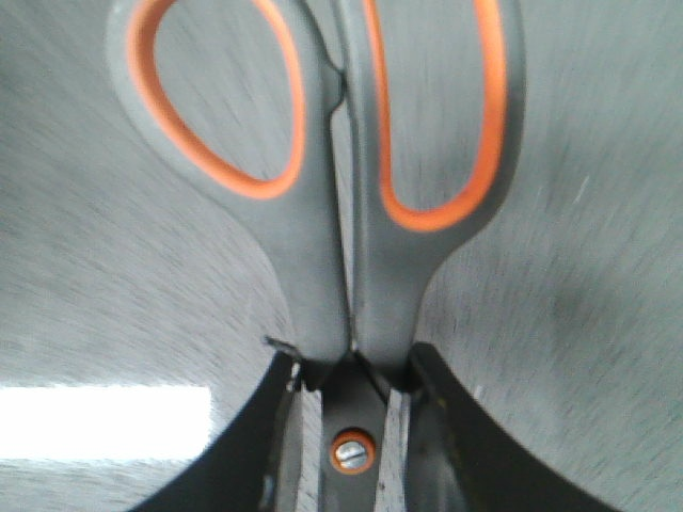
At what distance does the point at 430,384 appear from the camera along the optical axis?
95 millimetres

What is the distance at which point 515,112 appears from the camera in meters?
0.100

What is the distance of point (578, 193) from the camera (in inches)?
11.93

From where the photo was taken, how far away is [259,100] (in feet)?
0.959

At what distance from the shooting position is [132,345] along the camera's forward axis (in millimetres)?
269

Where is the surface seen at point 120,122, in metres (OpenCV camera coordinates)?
(-0.121, -0.066, 0.283)

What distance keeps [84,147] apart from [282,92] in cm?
10.9

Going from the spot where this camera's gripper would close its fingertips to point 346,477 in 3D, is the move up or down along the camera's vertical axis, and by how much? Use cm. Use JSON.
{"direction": "down", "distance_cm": 2.3}

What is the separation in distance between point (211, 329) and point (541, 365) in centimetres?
18.0

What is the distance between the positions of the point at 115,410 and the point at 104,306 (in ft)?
0.171

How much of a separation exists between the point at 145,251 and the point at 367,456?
0.640ft

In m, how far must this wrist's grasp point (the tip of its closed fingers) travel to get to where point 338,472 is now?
0.022

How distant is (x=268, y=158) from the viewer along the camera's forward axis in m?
0.289

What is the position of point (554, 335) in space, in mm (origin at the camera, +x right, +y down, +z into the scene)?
(116, 50, 291)

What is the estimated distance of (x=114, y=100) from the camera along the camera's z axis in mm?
284

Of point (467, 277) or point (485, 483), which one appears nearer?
point (485, 483)

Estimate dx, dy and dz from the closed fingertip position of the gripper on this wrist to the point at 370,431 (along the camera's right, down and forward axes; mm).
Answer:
(5, 10, 1)

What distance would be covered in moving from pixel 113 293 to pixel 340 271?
203 millimetres

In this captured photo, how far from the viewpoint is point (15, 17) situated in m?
0.283

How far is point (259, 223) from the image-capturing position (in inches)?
4.08

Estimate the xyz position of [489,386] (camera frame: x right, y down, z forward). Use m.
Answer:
(0.078, 0.077, 0.284)

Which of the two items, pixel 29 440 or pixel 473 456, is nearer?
pixel 473 456

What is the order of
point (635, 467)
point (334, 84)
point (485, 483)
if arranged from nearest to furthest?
point (485, 483), point (334, 84), point (635, 467)

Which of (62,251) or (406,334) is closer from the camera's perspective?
(406,334)

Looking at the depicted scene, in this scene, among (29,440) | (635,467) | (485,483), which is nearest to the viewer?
(485,483)

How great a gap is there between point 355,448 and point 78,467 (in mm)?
204

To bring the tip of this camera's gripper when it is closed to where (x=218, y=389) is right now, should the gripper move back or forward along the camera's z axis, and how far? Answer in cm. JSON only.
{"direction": "forward", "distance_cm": 15.4}
